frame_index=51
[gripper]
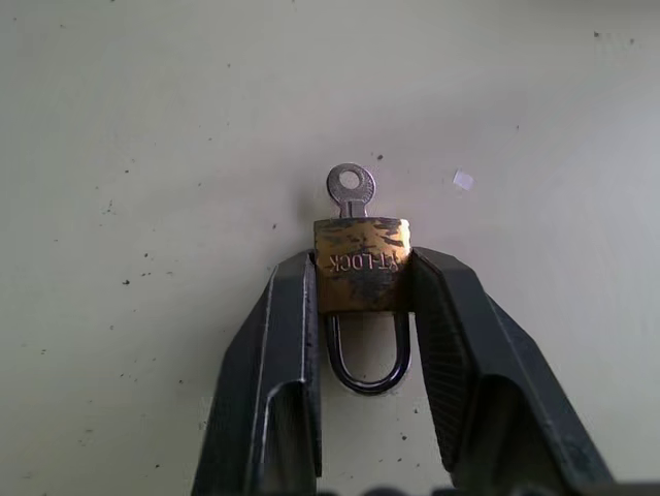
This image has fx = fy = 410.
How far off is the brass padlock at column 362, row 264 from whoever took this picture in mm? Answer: 92 mm
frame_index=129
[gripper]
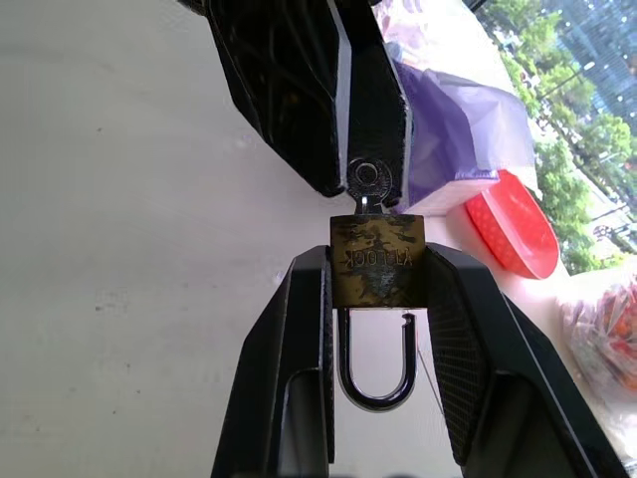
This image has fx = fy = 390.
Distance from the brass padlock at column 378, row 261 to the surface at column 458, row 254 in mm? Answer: 18 mm
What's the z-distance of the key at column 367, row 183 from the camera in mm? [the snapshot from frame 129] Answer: 107 mm
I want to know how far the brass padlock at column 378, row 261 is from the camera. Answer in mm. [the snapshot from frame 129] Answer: 93 mm
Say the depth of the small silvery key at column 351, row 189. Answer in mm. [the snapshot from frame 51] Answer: 105 mm
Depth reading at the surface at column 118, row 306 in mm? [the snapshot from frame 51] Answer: 104 mm
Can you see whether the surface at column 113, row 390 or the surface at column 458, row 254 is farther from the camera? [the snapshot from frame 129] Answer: The surface at column 113, row 390
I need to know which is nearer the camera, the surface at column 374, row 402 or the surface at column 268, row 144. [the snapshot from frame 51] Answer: The surface at column 374, row 402
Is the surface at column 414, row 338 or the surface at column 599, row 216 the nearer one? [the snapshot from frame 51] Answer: The surface at column 414, row 338
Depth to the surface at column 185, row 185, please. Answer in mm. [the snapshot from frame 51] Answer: 114 mm
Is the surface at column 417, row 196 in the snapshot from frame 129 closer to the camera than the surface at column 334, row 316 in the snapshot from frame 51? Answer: No
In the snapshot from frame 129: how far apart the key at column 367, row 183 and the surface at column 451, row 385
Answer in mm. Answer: 55 mm
